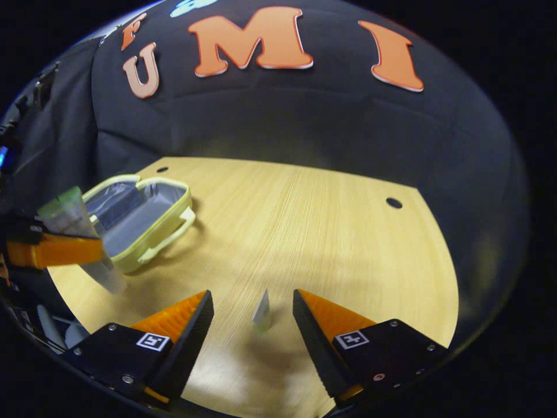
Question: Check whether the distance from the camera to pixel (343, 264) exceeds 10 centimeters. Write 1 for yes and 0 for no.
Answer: 1

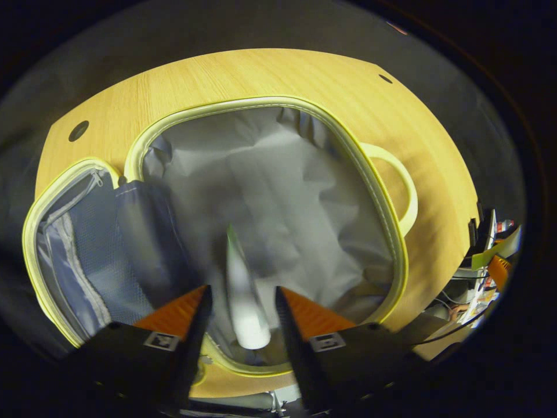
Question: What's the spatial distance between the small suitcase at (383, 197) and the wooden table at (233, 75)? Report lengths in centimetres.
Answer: 32.5

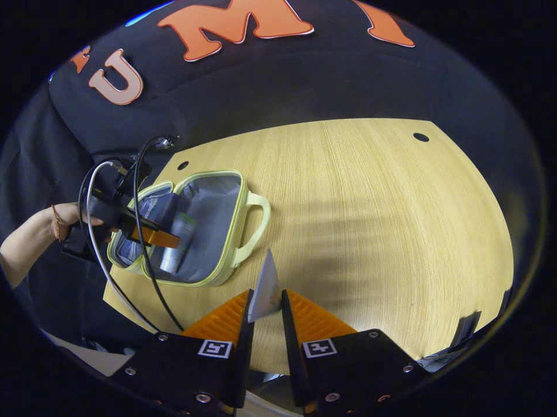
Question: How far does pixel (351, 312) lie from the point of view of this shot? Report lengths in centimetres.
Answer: 23.6

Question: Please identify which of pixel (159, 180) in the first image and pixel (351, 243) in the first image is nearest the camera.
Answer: pixel (351, 243) in the first image

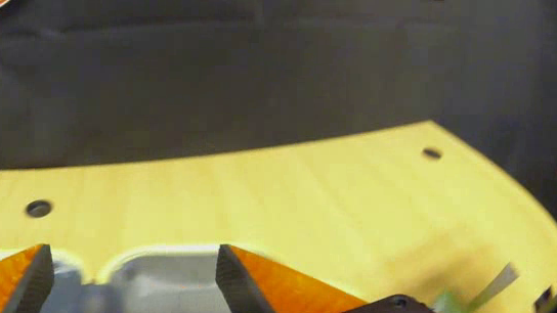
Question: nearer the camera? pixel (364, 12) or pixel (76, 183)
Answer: pixel (76, 183)

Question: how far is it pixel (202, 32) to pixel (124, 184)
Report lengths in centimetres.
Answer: 34.2

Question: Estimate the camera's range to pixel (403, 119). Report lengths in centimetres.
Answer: 83.9

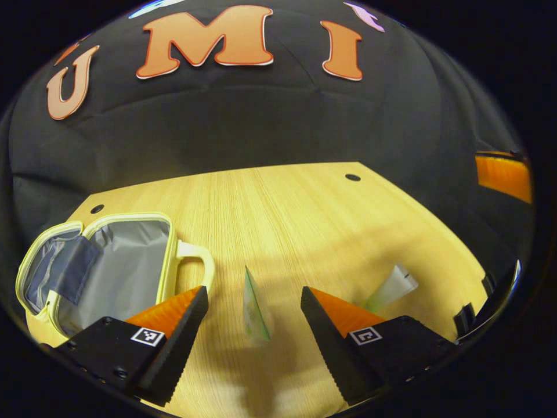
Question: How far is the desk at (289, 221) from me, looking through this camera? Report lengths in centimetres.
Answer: 38.8

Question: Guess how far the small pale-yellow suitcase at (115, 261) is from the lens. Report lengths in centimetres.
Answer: 24.6

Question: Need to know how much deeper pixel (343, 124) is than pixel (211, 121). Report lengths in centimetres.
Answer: 12.0

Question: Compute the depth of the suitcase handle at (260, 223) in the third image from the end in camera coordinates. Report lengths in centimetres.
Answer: 37.2

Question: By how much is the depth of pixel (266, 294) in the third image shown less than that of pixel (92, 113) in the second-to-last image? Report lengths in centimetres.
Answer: 38.5

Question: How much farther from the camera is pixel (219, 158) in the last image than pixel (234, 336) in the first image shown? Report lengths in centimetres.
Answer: 34.0

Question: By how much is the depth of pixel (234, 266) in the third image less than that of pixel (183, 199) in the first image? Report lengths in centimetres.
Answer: 4.7

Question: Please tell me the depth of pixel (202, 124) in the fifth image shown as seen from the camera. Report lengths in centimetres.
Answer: 44.9

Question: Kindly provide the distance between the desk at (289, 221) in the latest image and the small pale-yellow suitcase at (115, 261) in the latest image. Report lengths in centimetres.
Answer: 38.0

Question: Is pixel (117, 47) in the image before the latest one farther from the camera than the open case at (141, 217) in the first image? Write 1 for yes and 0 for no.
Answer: 1

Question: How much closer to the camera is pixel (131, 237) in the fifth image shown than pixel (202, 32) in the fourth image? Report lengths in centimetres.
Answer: 20.3

